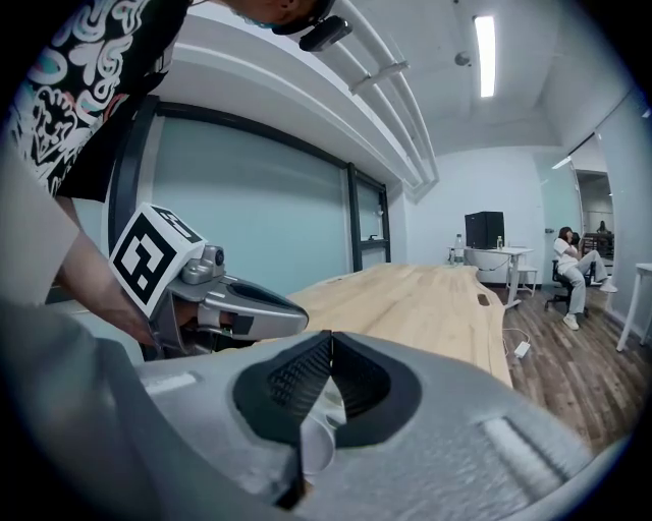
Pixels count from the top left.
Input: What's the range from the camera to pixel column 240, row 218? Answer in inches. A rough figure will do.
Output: Roughly 33 inches from the viewpoint.
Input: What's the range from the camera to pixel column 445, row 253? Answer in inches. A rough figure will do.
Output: Roughly 100 inches from the viewpoint.
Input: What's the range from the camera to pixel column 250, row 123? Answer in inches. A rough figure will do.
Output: Roughly 29 inches from the viewpoint.
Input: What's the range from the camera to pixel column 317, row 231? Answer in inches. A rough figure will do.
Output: Roughly 52 inches from the viewpoint.
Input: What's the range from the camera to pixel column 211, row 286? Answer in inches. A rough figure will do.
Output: Roughly 5 inches from the viewpoint.
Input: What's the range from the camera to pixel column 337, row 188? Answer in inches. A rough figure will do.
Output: Roughly 59 inches from the viewpoint.
